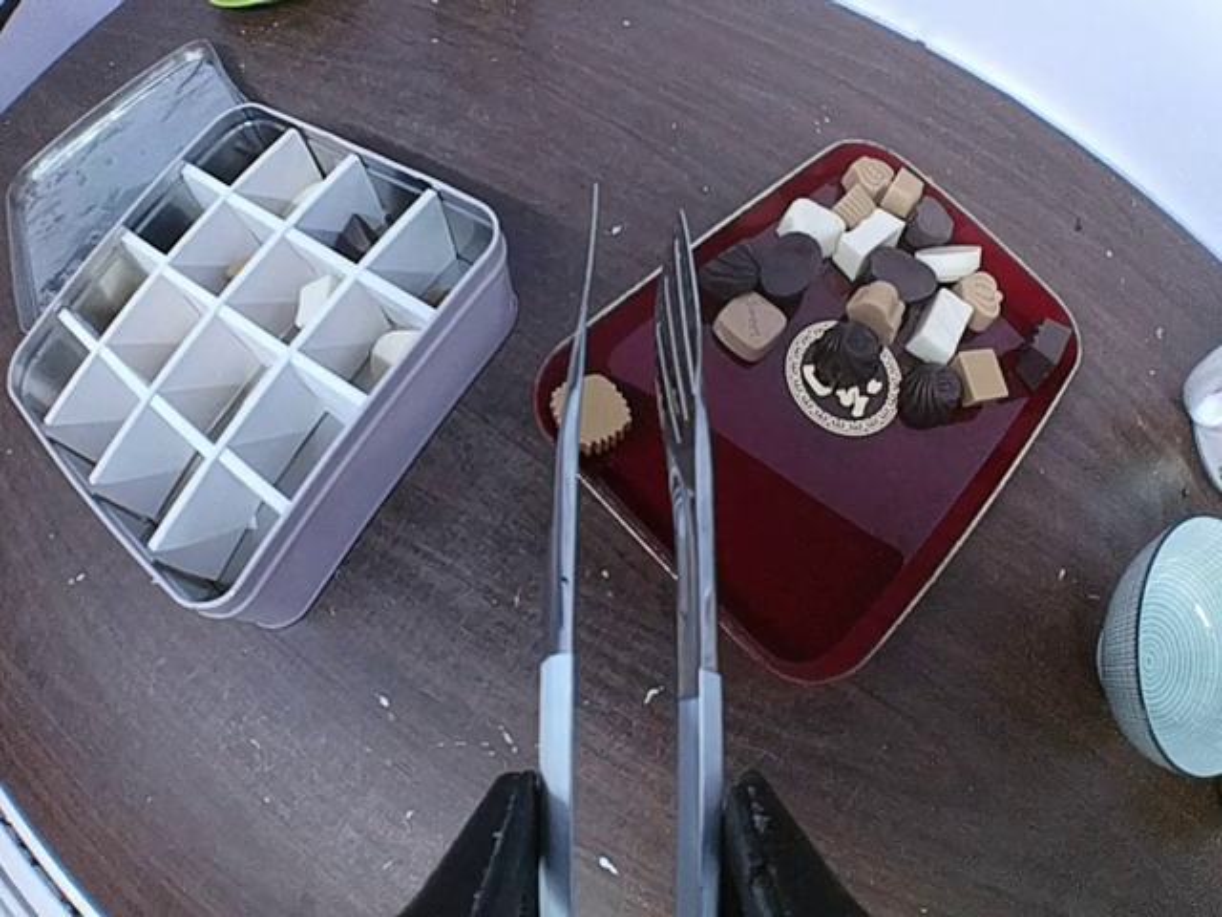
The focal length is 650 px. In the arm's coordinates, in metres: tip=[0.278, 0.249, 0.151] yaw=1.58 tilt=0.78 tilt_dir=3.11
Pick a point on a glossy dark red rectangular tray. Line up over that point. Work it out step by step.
Glossy dark red rectangular tray: at (837, 530)
Going straight down, the gripper lands at: (617, 738)
Gap right in the image ≈ 0.091 m
Gap up in the image ≈ 0.078 m
Image right, in the arm's axes = (cos(yaw), sin(yaw)) = (cos(1.58), sin(1.58)) = (-0.009, 1.000)
Image up, in the arm's axes = (-sin(yaw), cos(yaw)) = (-1.000, -0.009)
Move = gap right × image right + gap up × image up = 0.091 × (-0.009, 1.000) + 0.078 × (-1.000, -0.009) = (-0.079, 0.090) m
Target = tip + move = (0.278, 0.249) + (-0.079, 0.090) = (0.199, 0.339) m
Length of the move = √((-0.079)² + 0.090²) = 0.120 m
Lined up to begin with (within 0.02 m)? 0.120 ≥ 0.02, so no
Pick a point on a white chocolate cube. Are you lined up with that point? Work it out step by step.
White chocolate cube: at (936, 339)
Going straight down, the gripper lands at: (617, 738)
Gap right in the image ≈ 0.146 m
Gap up in the image ≈ 0.160 m
Image right, in the arm's axes = (cos(yaw), sin(yaw)) = (cos(1.58), sin(1.58)) = (-0.009, 1.000)
Image up, in the arm's axes = (-sin(yaw), cos(yaw)) = (-1.000, -0.009)
Move = gap right × image right + gap up × image up = 0.146 × (-0.009, 1.000) + 0.160 × (-1.000, -0.009) = (-0.161, 0.145) m
Target = tip + move = (0.278, 0.249) + (-0.161, 0.145) = (0.117, 0.394) m
Length of the move = √((-0.161)² + 0.145²) = 0.217 m
Lined up (within 0.02 m)? 0.217 ≥ 0.02, so no
